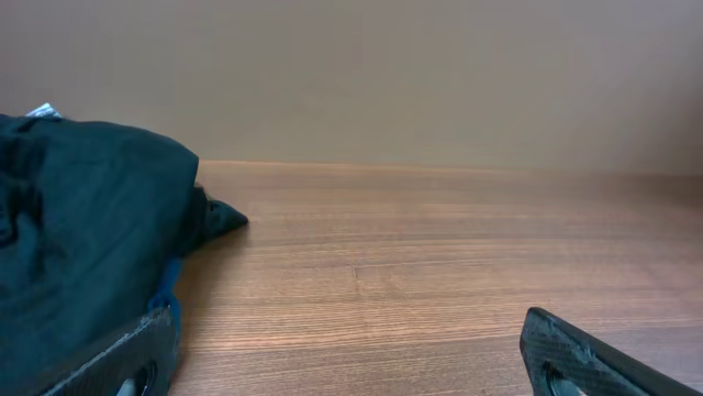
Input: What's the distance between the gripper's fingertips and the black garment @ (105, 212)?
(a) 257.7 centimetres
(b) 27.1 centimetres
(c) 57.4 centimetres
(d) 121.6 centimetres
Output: (b)
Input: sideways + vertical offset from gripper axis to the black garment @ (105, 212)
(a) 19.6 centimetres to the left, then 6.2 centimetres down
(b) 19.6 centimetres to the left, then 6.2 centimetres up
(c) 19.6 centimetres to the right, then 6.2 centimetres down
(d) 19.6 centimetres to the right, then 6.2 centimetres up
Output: (a)
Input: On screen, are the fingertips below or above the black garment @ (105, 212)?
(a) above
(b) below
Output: (b)
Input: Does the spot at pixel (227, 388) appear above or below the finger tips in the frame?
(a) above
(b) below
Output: (b)
